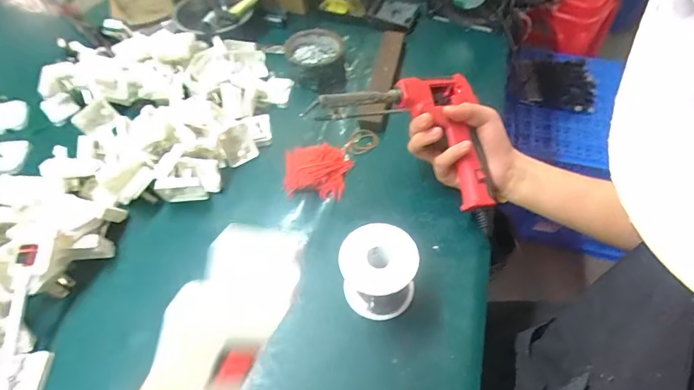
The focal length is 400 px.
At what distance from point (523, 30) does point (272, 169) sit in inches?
25.56

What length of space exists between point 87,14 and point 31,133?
262 mm

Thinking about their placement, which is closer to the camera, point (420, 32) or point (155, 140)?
point (155, 140)

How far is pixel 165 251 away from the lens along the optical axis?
43.0 centimetres

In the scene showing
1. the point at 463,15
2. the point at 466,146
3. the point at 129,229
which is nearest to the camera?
the point at 466,146

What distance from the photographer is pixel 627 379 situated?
0.751 feet

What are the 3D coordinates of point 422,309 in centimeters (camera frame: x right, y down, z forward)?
(7.1, 10.8, 37.5)

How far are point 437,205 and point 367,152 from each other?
111 mm

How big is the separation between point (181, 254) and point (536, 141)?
2.764ft

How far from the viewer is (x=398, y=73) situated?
1.950ft

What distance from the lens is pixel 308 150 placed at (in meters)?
0.482

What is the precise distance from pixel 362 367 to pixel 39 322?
1.025 ft

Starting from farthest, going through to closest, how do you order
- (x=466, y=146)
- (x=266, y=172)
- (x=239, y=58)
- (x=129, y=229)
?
(x=239, y=58), (x=266, y=172), (x=129, y=229), (x=466, y=146)

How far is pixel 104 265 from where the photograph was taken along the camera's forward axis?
422mm

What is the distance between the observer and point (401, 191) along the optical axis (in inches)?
18.16

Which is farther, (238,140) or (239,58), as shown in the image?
(239,58)

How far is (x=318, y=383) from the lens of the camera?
34.6 cm

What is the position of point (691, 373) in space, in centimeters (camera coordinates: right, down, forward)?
(15.8, 8.2, 18.3)

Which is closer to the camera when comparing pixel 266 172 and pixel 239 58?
pixel 266 172

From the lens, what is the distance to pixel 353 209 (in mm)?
450

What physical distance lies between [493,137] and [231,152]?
11.91 inches

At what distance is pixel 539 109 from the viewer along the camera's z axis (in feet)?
3.213

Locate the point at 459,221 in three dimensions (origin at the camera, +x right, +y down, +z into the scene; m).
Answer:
(0.121, 0.029, 0.432)
